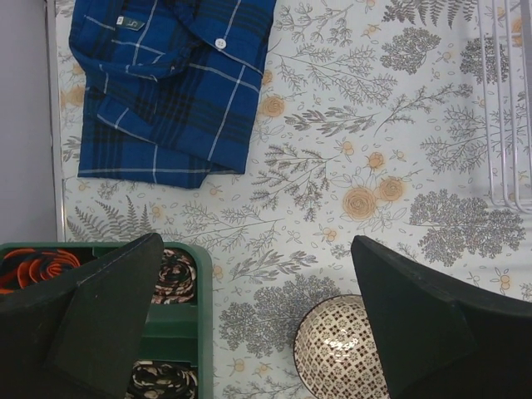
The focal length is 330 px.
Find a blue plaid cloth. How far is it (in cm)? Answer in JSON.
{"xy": [174, 66], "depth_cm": 37.3}
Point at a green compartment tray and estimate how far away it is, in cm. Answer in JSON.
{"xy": [178, 330], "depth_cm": 40.3}
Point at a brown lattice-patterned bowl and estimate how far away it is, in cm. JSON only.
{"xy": [335, 349], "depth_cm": 33.7}
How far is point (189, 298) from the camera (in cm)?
33.1
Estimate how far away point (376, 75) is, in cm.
40.1
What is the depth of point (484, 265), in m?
0.377
